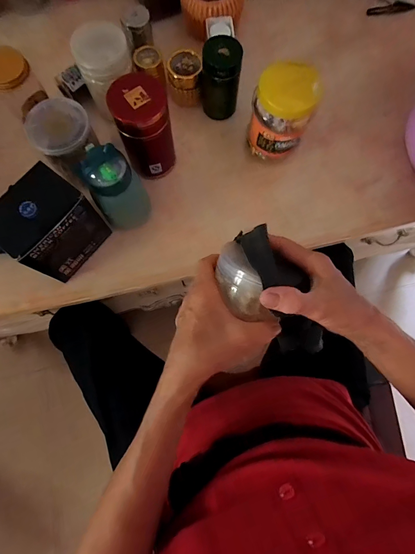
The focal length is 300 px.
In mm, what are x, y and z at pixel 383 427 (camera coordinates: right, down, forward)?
(347, 296, 594)

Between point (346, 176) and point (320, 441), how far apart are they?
0.47 m

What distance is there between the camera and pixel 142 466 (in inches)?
9.72

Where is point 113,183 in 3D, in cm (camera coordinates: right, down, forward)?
(-12.6, -12.5, 40.3)

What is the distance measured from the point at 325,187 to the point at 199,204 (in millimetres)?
246

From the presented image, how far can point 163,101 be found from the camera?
1.380 feet

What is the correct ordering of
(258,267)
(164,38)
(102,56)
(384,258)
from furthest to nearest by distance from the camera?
(384,258) > (164,38) > (102,56) > (258,267)

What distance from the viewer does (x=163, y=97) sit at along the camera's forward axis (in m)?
0.42

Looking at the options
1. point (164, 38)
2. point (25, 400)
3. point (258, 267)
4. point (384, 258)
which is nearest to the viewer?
point (258, 267)

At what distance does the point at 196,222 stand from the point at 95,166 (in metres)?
0.20

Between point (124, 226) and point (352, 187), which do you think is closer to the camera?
point (124, 226)

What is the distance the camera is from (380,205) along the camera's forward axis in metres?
0.56

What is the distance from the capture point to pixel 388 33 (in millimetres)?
694

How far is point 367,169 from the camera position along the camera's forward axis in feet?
1.84

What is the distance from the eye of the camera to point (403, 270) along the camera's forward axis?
1112mm

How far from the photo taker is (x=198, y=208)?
1.812 ft

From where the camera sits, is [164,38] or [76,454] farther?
[76,454]

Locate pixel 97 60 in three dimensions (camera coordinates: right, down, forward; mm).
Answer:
(-170, -333, 465)

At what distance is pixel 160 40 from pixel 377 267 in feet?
3.14

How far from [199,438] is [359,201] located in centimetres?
49.5

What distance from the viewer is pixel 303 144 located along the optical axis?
1.902ft

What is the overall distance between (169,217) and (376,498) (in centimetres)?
45.9

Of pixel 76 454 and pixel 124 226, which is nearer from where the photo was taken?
pixel 124 226
